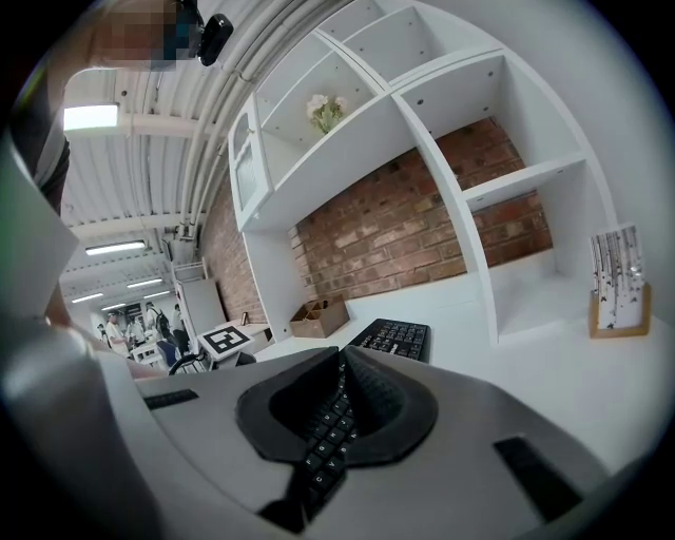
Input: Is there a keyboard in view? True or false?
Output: True
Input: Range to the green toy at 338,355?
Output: Green toy not visible
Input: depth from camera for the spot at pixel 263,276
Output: 0.66 m
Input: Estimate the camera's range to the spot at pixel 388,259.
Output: 0.61 m
